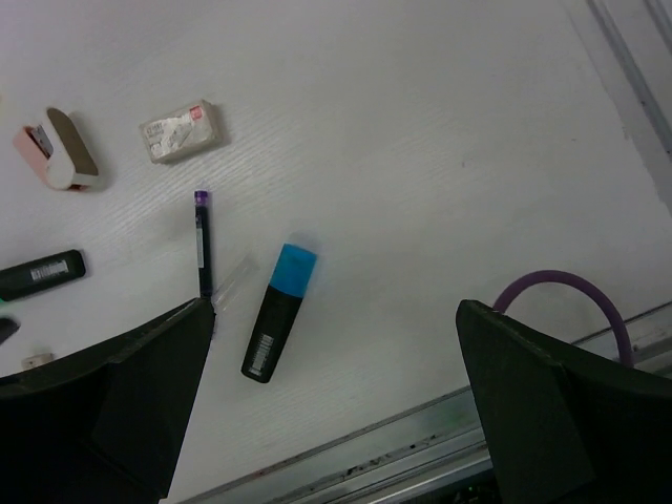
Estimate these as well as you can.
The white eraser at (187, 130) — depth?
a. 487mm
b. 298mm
b
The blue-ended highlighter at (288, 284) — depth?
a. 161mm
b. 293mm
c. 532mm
b
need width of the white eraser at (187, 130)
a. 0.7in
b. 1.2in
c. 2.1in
b
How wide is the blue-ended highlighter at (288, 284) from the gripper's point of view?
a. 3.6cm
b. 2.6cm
b
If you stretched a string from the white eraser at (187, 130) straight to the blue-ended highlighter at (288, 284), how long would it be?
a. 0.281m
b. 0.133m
b
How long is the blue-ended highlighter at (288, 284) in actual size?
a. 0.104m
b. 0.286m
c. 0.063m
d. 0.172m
a
